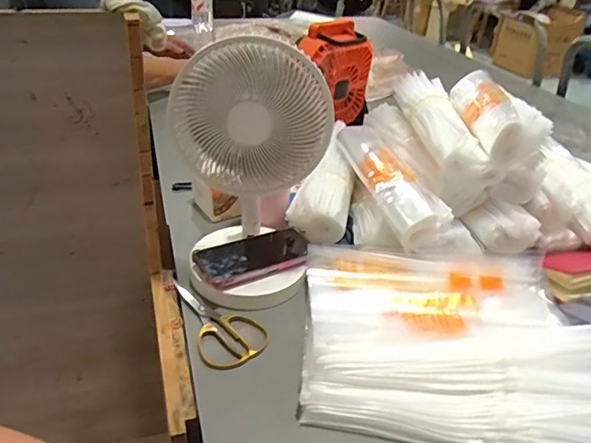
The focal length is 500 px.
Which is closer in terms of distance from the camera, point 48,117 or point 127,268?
point 48,117

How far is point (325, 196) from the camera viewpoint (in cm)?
75.4

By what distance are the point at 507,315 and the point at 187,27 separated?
182.4 centimetres

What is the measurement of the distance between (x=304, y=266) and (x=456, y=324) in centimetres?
21.0

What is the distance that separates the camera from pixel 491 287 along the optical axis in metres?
0.695

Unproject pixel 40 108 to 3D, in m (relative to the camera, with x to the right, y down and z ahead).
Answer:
(-0.314, -0.139, 0.601)

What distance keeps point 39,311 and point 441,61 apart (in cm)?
190.0

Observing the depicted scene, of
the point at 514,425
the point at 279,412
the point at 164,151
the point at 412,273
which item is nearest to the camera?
the point at 514,425

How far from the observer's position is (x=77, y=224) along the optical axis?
0.689m

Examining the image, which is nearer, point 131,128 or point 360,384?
point 360,384

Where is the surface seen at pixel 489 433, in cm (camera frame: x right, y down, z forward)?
(19.0, 20.8, 50.8)

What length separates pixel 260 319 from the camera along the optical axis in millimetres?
661

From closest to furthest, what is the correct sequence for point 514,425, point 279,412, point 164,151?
1. point 514,425
2. point 279,412
3. point 164,151

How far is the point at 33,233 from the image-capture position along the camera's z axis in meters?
0.675

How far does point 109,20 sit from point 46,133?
0.166m

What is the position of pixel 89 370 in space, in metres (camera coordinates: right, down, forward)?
(-0.351, 0.255, 0.837)

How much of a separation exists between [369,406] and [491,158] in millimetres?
373

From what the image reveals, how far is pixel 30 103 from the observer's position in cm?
59.1

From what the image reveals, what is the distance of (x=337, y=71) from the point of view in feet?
3.054

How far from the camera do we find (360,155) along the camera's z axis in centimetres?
84.2

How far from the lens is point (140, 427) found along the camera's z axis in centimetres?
93.2

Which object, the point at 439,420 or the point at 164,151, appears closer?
the point at 439,420

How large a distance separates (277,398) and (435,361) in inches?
7.50
